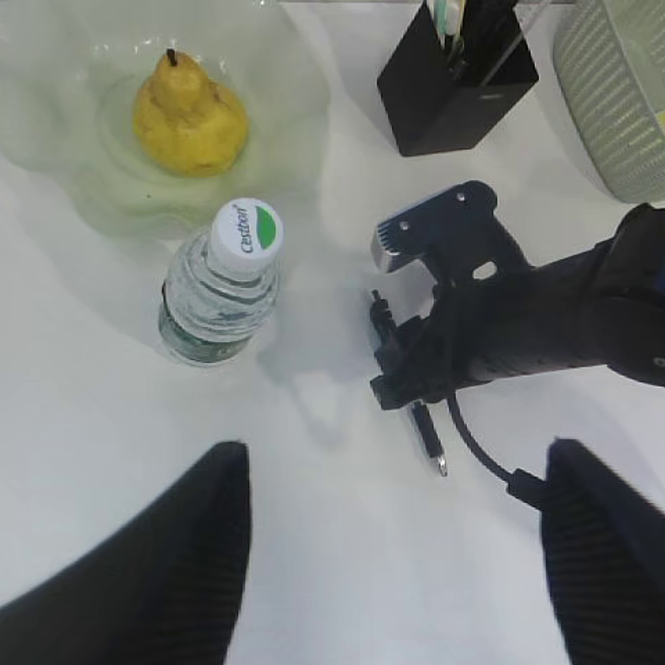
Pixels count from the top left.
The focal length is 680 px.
Vertical direction from the gripper axis to the yellow pear in wrist view: Up.
viewer distance to the yellow pear: 43.8 cm.
the pale green plate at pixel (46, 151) depth along approach from fingertips: 33.6 cm.
planar fingertip move to the pale green plate: Left 21.8 cm and up 1.0 cm.
the yellow pear offset from gripper (L/R): Left 13.1 cm.
claw alignment to the black pen holder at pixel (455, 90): Right 4.3 cm and up 4.4 cm.
